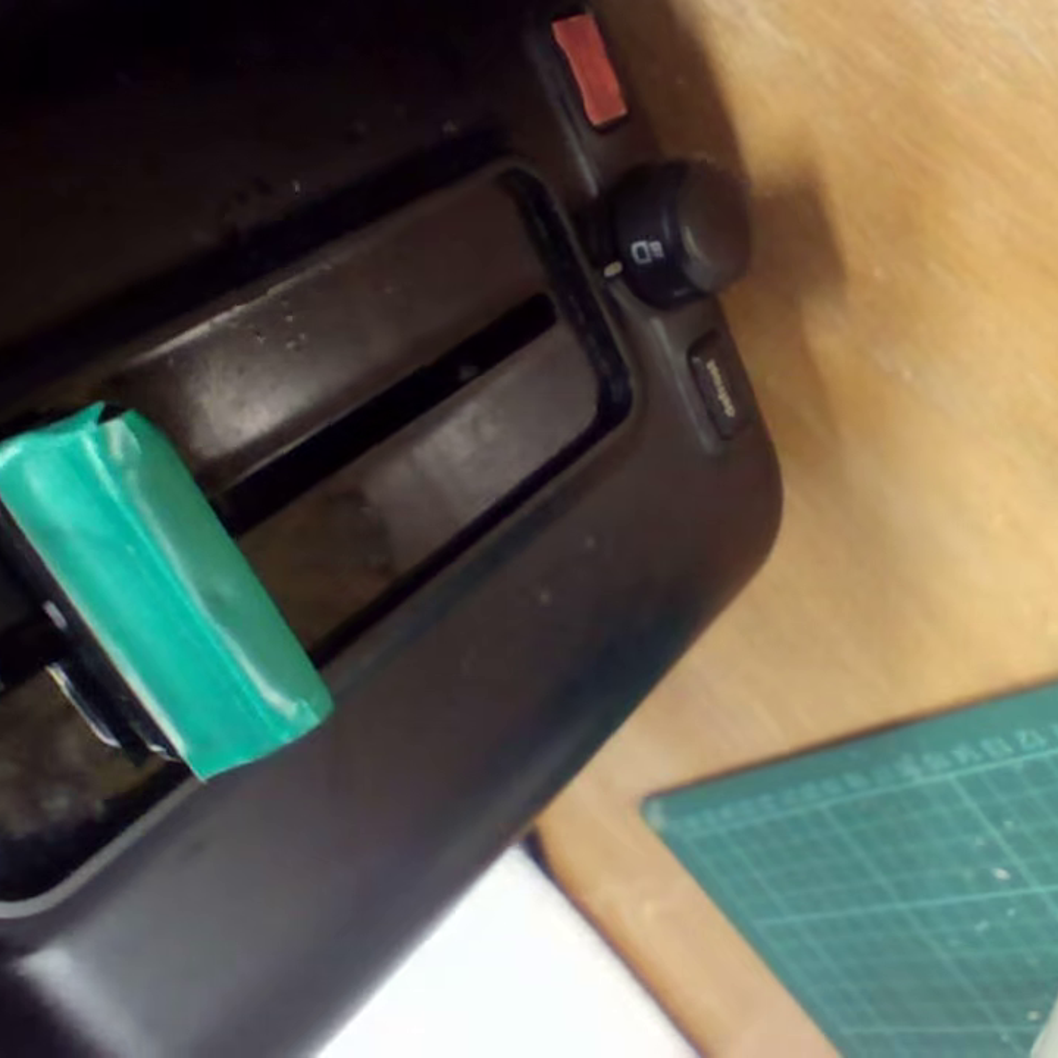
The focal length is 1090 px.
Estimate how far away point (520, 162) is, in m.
0.259
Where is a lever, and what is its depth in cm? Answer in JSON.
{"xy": [156, 587], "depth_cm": 16.6}
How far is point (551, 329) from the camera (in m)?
0.266
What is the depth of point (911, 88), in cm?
28.8
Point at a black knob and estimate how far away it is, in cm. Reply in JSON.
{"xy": [676, 232], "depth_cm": 27.3}
